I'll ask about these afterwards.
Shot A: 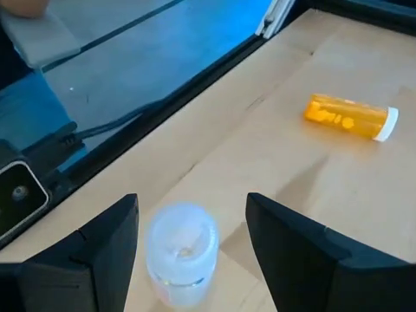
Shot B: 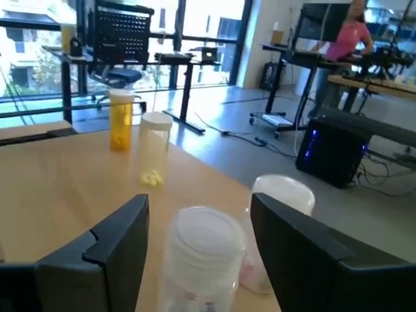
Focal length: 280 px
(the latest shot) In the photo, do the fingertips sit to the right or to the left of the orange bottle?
Right.

